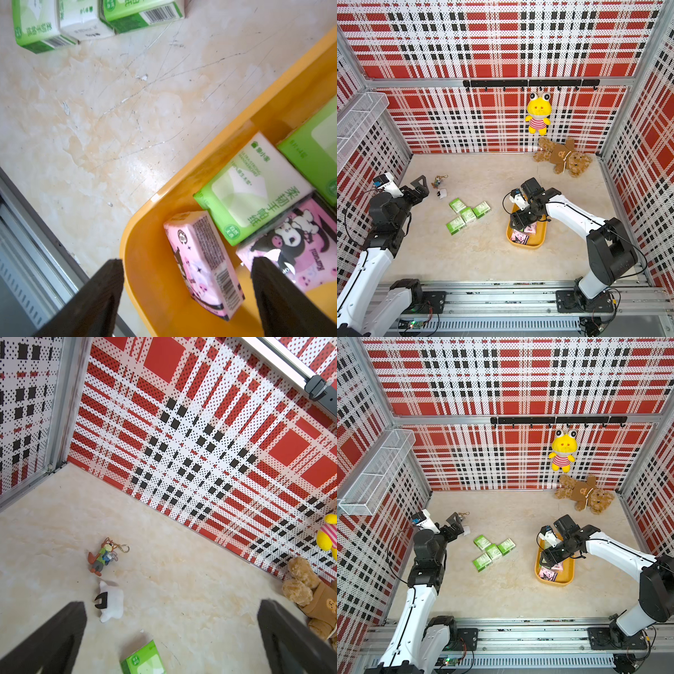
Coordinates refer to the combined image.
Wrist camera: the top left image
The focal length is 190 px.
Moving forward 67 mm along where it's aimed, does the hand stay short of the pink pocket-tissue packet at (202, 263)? No.
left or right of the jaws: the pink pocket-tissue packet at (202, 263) right
